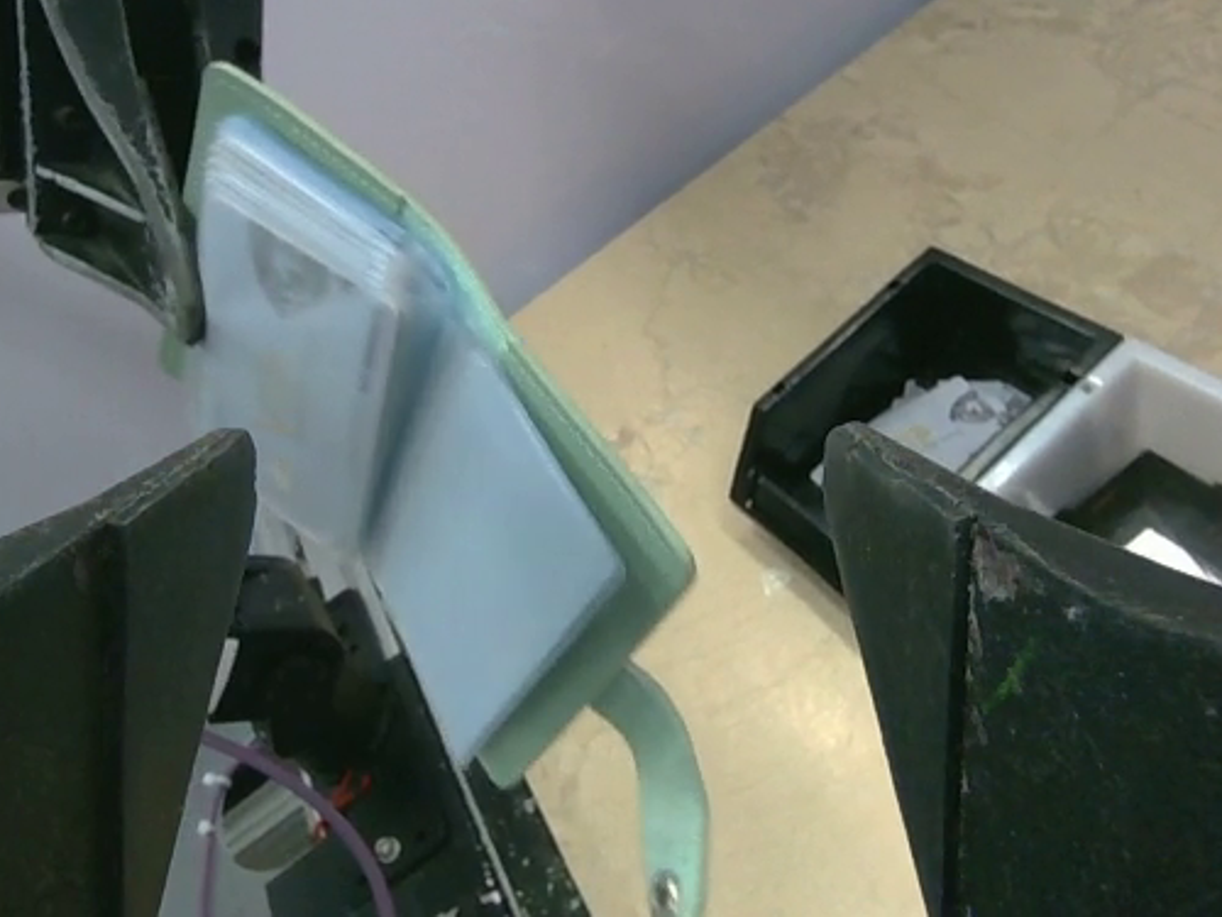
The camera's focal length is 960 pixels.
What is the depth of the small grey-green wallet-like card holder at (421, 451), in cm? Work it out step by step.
Actual span ≈ 18.5 cm
Edges: (191, 161), (705, 827)
Span in pixels = √((705 − 191)² + (827 − 161)²) = 841 px
Distance from the camera = focal length × actual span / span in pixels = 960 × 18.5 / 841 = 21.1 cm
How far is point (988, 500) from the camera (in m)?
0.109
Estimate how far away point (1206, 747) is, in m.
0.064
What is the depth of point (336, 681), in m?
0.537
